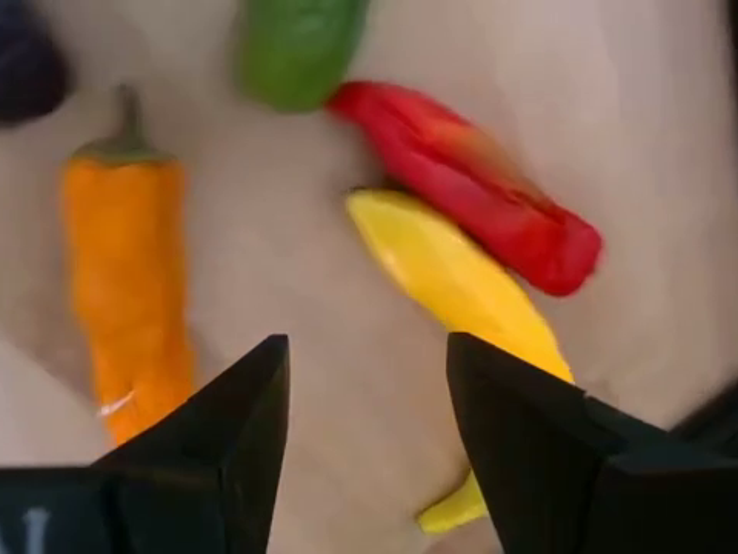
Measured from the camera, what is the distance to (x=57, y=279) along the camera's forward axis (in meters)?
0.148

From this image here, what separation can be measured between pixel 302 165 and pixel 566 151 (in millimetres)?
109

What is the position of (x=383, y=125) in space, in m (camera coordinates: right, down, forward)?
(0.004, -0.048, 0.158)

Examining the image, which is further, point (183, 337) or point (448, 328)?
point (448, 328)

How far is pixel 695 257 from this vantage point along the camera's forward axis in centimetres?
26.3

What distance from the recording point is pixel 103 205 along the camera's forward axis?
0.122m

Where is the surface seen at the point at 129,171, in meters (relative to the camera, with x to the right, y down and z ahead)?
(-0.061, -0.027, 0.122)

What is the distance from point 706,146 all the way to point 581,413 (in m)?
0.214

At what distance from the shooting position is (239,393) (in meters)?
0.075

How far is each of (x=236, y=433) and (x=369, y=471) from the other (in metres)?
0.182

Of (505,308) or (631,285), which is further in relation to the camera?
(631,285)

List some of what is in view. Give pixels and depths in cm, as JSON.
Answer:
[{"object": "orange pepper", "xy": [123, 293], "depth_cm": 13.3}]

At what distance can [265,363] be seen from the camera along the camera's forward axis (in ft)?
0.292

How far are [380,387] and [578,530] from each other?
152 mm

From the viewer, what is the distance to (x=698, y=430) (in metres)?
0.328

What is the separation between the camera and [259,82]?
0.140m

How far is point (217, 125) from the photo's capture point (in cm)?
15.1

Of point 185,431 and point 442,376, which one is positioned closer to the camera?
point 185,431
